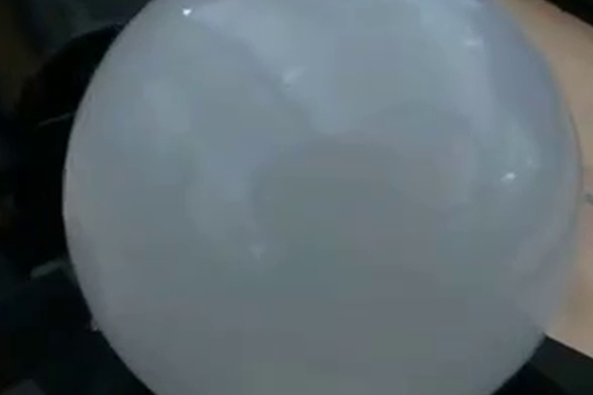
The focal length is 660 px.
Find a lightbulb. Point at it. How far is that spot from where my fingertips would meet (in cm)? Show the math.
Where the fingertips would meet: at (311, 325), depth ≈ 10.9 cm
Lightbulb: at (323, 190), depth ≈ 6.6 cm
Ahead = object depth - fingertip depth = 6.6 - 10.9 = -4.3 cm
Right of the fingertips ≈ -0.3 cm
Down from the fingertips ≈ -2.1 cm
Total distance = √(ahead² + right² + down²) = √((-4.3)² + (-0.3)² + (-2.1)²) = 4.8 cm
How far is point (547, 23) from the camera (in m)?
0.45
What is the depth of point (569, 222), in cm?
7.1
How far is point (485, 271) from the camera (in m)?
0.07
